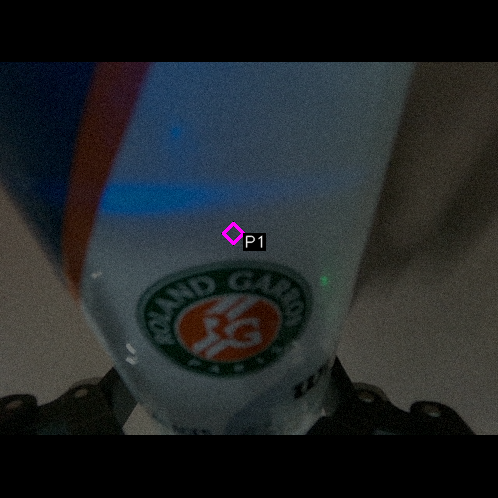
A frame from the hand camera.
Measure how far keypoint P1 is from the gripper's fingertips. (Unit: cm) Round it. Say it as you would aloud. Eleven centimetres
